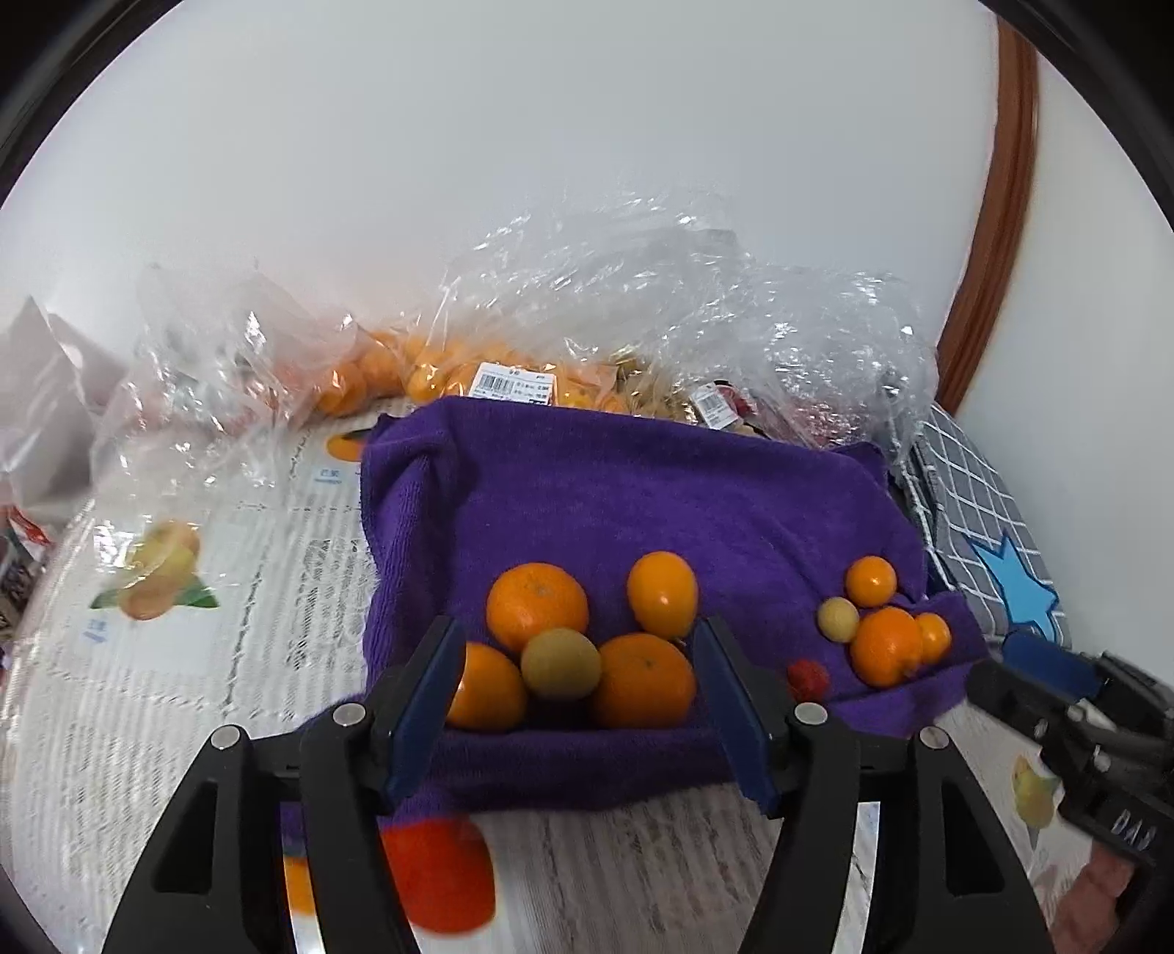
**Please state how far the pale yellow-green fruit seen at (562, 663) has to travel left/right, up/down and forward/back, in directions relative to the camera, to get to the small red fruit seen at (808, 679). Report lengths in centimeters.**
10.8 centimeters right, 2.4 centimeters down and 2.6 centimeters forward

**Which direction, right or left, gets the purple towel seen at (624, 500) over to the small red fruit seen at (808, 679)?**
right

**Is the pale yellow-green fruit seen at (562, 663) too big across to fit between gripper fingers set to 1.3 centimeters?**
yes

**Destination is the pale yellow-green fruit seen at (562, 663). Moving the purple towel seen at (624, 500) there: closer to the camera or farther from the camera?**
closer

